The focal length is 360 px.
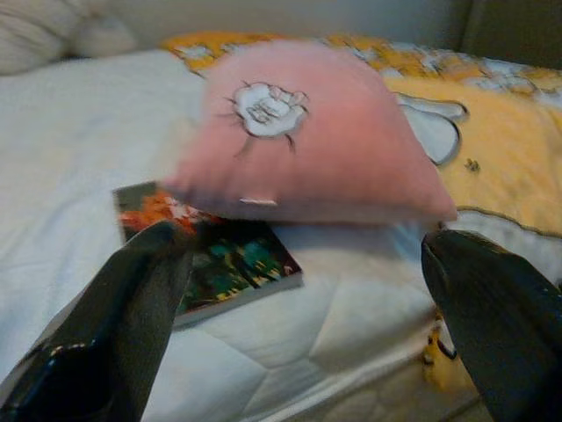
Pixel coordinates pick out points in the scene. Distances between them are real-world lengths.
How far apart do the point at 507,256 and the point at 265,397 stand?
27.3 cm

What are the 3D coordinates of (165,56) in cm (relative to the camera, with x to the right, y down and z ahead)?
(-34.2, -45.4, 107.2)

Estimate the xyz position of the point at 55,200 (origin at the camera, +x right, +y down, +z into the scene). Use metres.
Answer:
(-0.269, -0.008, 0.427)

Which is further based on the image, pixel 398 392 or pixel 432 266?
pixel 398 392

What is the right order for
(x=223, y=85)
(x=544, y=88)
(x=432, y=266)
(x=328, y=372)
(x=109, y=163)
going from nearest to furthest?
(x=432, y=266), (x=328, y=372), (x=223, y=85), (x=109, y=163), (x=544, y=88)

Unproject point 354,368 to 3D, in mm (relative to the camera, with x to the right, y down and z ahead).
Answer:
(72, 153, 332)

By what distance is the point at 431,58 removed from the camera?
98.1 cm

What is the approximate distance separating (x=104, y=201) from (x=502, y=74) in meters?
0.939

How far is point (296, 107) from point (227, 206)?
0.399 feet

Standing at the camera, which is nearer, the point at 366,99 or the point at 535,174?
the point at 366,99

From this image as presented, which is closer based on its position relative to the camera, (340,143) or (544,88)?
(340,143)

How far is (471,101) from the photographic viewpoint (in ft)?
1.732

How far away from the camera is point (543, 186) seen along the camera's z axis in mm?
424

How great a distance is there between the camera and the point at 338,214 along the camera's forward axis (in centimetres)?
34.4

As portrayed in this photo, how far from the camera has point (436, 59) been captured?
0.972 meters

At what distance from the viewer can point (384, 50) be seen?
1077mm

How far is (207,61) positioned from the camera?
1010 mm

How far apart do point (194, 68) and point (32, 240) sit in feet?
2.323

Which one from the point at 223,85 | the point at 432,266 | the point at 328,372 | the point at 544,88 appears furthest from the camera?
the point at 544,88

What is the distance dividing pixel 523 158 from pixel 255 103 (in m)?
0.350

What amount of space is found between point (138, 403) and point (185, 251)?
0.038 m

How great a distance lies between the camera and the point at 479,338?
0.253ft

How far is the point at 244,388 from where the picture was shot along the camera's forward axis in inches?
11.34
